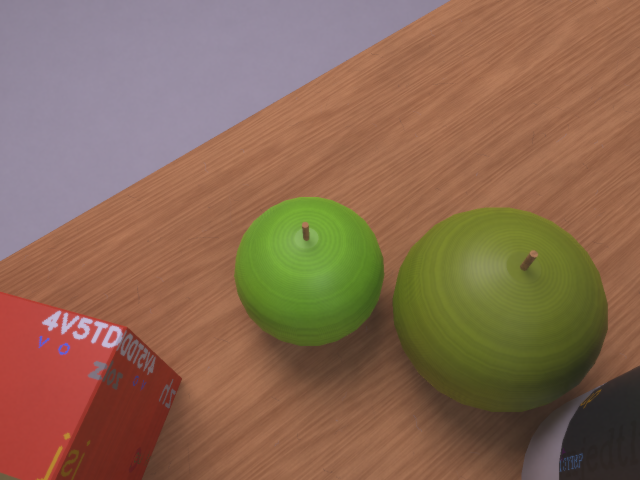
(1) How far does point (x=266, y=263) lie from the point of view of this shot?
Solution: around 199 millimetres
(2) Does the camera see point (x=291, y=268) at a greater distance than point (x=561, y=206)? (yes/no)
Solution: no
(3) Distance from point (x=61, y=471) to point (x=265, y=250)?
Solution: around 97 millimetres
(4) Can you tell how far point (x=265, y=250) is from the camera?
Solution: around 201 millimetres
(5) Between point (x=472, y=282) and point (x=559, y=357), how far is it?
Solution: around 37 millimetres
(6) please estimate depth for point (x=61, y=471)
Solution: around 152 millimetres
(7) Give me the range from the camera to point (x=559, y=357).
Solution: around 171 millimetres
